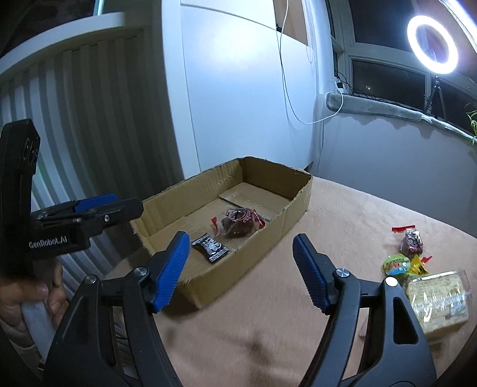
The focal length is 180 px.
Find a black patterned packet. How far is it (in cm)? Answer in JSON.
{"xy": [210, 248], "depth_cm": 23.7}
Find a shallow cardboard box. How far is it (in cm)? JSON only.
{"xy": [268, 235], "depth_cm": 21.3}
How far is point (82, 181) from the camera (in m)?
0.270
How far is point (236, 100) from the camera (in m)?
0.356
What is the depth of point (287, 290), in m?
0.185
